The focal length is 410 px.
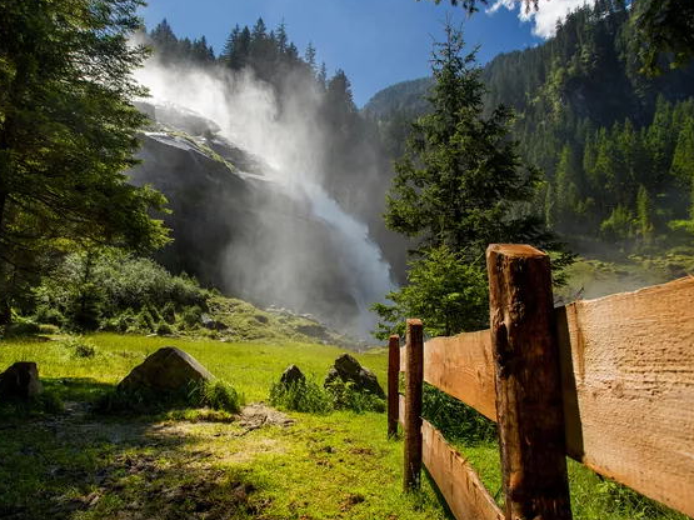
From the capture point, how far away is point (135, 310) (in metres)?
30.6

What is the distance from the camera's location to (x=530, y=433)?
129 cm

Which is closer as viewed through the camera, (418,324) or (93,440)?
(418,324)

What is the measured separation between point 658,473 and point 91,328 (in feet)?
96.1

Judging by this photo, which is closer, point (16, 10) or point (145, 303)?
point (16, 10)

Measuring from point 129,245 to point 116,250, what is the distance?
0.95 metres

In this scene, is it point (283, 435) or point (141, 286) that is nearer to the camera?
point (283, 435)

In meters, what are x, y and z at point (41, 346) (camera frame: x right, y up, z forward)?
(-11.85, -3.38, 15.25)

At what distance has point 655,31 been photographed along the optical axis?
5683 mm

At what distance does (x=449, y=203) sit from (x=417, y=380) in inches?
392

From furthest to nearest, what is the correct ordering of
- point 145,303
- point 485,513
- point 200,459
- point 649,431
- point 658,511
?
1. point 145,303
2. point 200,459
3. point 658,511
4. point 485,513
5. point 649,431

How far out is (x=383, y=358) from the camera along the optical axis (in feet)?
93.0

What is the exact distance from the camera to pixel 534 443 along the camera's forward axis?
4.24 ft

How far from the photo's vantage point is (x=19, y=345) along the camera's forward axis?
597 inches

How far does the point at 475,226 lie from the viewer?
11835mm

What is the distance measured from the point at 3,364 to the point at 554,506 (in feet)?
47.7

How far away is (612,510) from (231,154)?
70089 mm

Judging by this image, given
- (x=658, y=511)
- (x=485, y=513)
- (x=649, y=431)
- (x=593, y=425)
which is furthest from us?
(x=658, y=511)

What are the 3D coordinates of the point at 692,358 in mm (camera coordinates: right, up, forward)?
(647, -186, 819)

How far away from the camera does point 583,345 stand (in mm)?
1163

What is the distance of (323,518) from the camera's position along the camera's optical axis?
394 centimetres

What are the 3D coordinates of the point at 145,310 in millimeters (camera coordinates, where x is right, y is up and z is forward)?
(-15017, -3780, 29788)

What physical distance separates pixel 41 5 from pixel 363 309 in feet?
187
